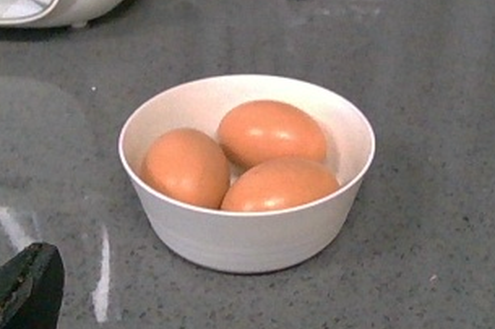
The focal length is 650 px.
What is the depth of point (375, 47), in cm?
50.3
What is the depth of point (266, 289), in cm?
28.4
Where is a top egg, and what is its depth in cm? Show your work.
Location: (260, 132)
Edges: (218, 136), (319, 127)
Span in the image = √((319 − 218)² + (136 − 127)²) = 101 px
Actual span ≈ 5.3 cm
Depth = focal length × actual span ÷ span in the image = 650 × 5.3 ÷ 101 = 34.1 cm
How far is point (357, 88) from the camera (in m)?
0.446
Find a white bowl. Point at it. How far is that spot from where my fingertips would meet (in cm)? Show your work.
Where the fingertips would meet: pixel (310, 261), depth ≈ 10.0 cm
White bowl: pixel (231, 242), depth ≈ 26.8 cm
Ahead = object depth − fingertip depth = 26.8 − 10.0 = 16.8 cm
Right of the fingertips ≈ -2.0 cm
Down from the fingertips ≈ 3.0 cm
Distance = √(ahead² + right² + down²) = √(16.8² + (-2.0)² + 3.0²) = 17.2 cm
